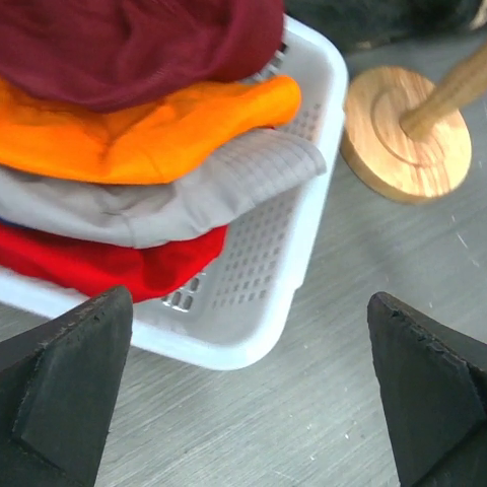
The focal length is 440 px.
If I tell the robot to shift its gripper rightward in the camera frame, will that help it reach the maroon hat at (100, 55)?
no
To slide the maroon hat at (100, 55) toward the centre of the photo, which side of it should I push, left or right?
left
